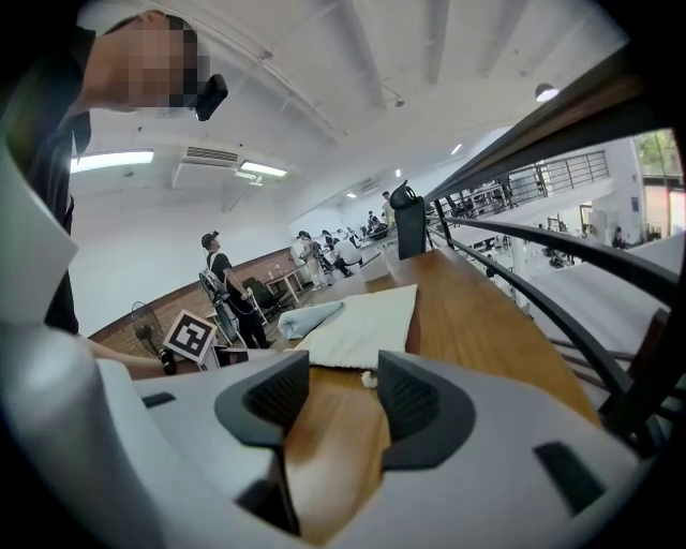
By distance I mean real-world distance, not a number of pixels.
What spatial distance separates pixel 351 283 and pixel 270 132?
3494 millimetres

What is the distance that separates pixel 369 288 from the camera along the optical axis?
58.4cm

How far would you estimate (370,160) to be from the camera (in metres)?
3.565

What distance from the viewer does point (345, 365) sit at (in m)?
0.236

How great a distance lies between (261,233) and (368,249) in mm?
3382

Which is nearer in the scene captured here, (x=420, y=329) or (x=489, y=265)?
(x=420, y=329)

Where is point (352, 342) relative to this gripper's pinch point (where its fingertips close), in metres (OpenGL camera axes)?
(0.027, -0.082, -0.186)

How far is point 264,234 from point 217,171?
90.44 inches

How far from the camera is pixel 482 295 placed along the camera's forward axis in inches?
10.13

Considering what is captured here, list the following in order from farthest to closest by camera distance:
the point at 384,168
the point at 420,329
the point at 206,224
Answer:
1. the point at 384,168
2. the point at 206,224
3. the point at 420,329

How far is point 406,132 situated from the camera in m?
3.009

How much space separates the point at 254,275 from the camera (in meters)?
3.689

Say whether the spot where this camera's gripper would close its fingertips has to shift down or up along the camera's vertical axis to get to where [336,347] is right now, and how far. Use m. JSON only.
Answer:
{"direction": "down", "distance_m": 0.094}

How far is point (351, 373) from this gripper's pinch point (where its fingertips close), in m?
0.179

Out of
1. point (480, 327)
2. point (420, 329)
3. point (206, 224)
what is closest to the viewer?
point (480, 327)

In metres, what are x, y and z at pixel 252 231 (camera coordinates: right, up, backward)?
(-2.349, 1.067, -3.877)

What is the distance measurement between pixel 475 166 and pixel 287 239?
5.106m

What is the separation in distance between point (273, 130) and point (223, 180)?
4.458 feet

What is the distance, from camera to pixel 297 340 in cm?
42.6

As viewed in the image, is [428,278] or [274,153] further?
[274,153]

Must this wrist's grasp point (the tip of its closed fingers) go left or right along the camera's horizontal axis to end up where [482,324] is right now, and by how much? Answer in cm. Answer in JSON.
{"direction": "right", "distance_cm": 22.9}

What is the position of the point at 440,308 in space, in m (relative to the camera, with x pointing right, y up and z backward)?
(0.200, -0.075, -0.295)

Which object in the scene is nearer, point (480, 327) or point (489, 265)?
point (480, 327)

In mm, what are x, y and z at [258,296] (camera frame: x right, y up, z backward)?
(-1781, -536, -3234)

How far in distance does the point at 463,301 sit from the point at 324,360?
0.290 metres

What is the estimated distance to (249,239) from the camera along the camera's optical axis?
3748 mm

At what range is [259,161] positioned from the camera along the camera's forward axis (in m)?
2.872
